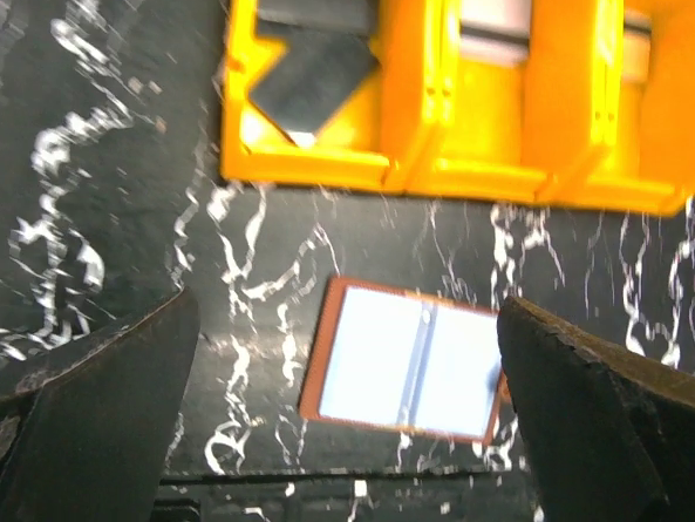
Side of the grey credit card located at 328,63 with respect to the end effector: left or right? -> Left
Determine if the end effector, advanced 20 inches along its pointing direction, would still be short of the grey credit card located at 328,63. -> No
